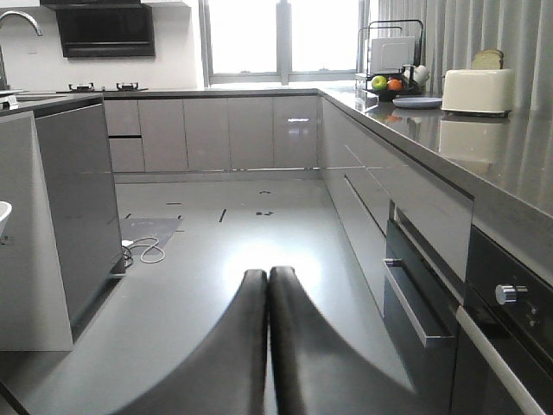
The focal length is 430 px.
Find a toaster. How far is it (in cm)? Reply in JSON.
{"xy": [473, 91], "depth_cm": 148.7}
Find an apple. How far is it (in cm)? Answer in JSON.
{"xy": [378, 82], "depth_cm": 221.9}
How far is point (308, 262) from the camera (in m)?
2.280
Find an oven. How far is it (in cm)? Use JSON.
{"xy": [504, 373], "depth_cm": 65.7}
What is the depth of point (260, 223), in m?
2.895
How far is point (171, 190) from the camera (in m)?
3.726
